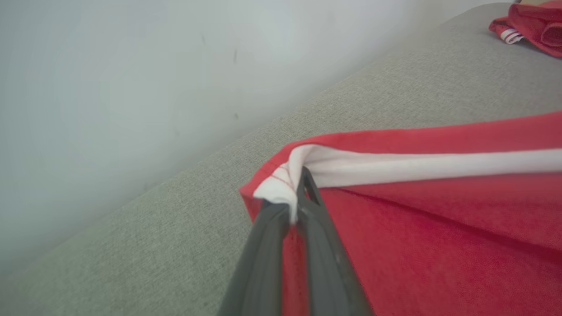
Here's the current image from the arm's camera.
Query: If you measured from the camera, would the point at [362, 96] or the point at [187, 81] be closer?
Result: the point at [362, 96]
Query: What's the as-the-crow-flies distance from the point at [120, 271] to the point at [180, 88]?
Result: ~240mm
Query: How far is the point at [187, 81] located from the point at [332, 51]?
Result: ~273mm
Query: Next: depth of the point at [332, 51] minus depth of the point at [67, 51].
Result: ~208mm
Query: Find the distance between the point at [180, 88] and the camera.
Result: ~298mm
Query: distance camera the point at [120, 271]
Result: ~129mm
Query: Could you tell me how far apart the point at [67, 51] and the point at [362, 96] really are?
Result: ~302mm
